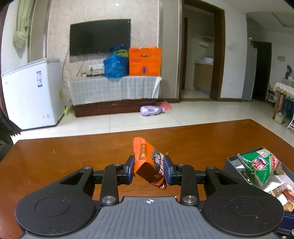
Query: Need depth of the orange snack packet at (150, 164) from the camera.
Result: Around 130 mm
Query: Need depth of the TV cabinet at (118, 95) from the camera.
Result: Around 1810 mm
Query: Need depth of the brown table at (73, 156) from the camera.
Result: Around 359 mm
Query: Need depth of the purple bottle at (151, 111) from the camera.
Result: Around 1854 mm
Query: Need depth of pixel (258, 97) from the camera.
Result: Around 3413 mm
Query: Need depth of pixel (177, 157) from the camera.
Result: Around 378 mm
